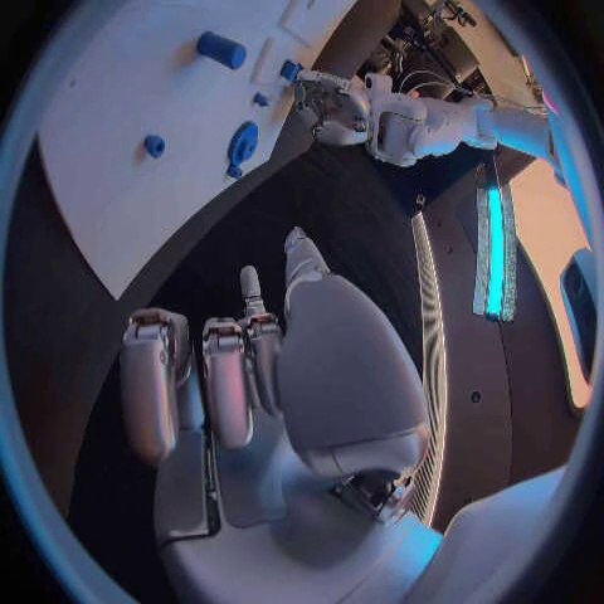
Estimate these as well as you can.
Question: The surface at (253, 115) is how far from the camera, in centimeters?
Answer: That's 18.9 cm.

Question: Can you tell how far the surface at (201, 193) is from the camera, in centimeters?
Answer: Around 21.1 cm.

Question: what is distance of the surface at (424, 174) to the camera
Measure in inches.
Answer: Maybe 79.8 in.

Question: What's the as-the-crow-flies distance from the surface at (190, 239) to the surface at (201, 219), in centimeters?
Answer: Best guess: 3.7 cm.

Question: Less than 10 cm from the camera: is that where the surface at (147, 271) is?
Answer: No.

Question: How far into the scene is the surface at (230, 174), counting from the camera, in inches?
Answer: Maybe 9.3 in.

